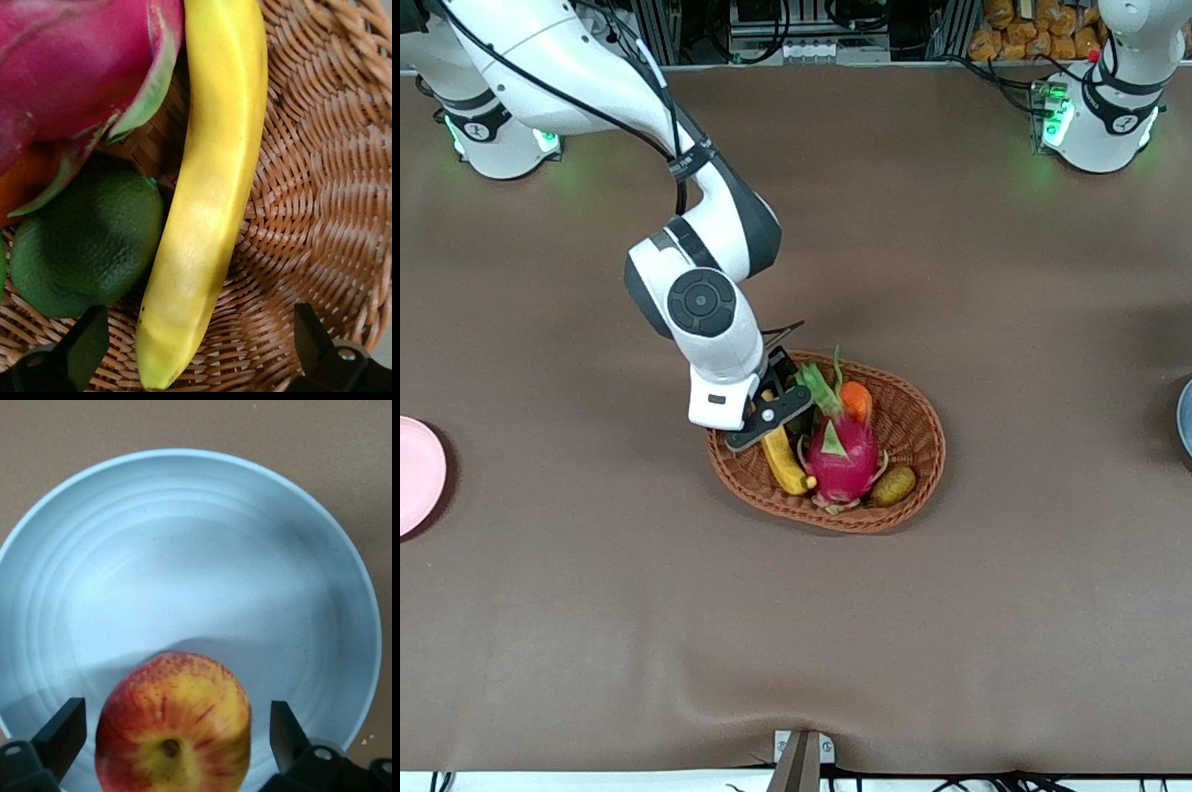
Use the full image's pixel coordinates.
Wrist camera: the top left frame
Input: Width across the green fruit near x=85, y=245, please.
Output: approximately 5.4 cm
Input: the depth at the green fruit near x=85, y=245?
Output: approximately 14.0 cm
Input: What's the real length of the green fruit near x=85, y=245, longest dimension?
Output: approximately 8.0 cm
